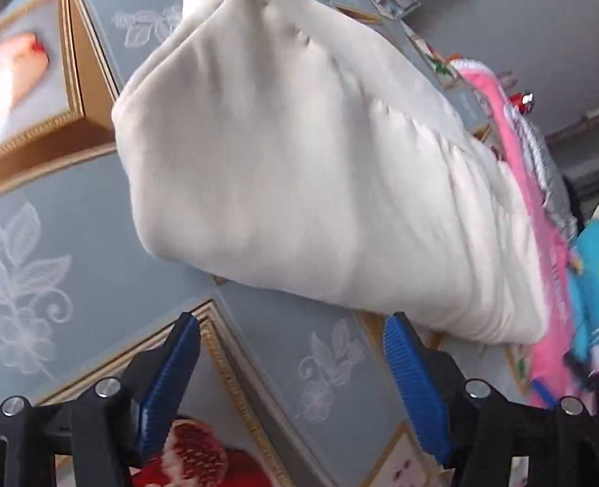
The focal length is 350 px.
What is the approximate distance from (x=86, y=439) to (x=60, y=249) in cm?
7.7

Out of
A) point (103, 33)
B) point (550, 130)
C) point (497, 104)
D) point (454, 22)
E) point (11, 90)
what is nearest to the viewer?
point (11, 90)

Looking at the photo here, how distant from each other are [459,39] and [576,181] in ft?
7.864

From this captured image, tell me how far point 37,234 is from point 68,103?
0.205 ft

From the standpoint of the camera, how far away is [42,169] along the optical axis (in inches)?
4.24

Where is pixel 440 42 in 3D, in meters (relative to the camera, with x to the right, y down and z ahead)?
(0.931, -1.294, 1.850)

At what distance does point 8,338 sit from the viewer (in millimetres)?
85

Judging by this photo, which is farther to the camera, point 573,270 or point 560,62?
point 560,62

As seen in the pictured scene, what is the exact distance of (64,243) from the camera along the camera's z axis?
0.348ft

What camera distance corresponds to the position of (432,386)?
80mm

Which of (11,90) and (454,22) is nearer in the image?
(11,90)

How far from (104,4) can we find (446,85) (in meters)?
0.517

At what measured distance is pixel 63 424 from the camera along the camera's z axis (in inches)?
2.37

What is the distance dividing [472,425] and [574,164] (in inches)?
162.03

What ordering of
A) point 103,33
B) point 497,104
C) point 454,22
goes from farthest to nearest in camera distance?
point 454,22 → point 497,104 → point 103,33

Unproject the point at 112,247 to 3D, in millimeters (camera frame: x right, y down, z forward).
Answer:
(-71, 2, 118)

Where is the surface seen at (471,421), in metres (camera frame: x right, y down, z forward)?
(0.041, 0.042, 0.068)

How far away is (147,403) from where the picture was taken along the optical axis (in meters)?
0.068

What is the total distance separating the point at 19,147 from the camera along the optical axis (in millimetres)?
105

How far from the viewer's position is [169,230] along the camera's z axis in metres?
0.114

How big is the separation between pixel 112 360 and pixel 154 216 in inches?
2.12

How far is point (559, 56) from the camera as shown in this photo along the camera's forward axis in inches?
66.80

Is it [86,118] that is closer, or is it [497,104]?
[86,118]
